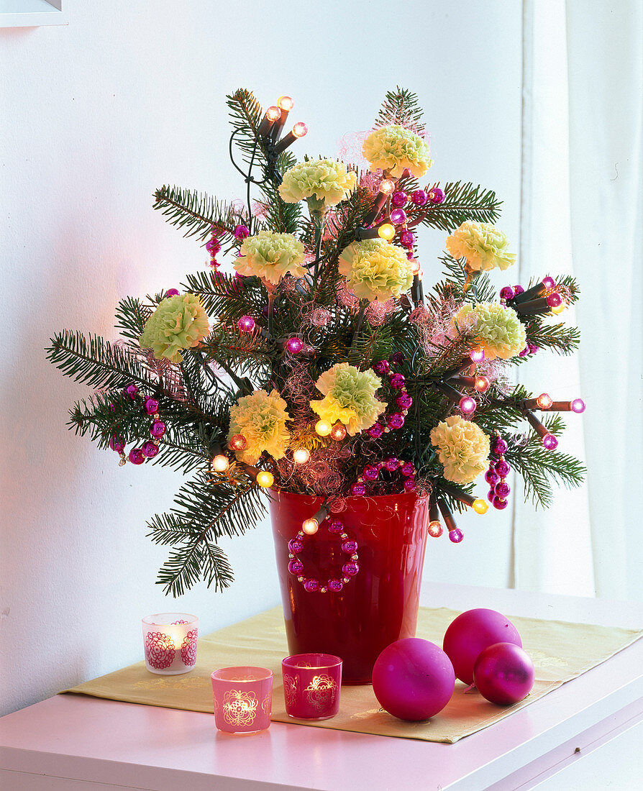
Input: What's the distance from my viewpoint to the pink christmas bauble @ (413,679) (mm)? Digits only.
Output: 1383
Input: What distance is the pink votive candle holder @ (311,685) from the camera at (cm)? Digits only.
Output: 141.1
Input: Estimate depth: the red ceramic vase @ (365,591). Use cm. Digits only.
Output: 150.6
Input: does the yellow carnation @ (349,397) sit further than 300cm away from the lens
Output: No
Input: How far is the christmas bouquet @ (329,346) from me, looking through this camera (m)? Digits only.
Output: 1.479
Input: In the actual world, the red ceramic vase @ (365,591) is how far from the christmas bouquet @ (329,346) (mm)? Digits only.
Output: 262
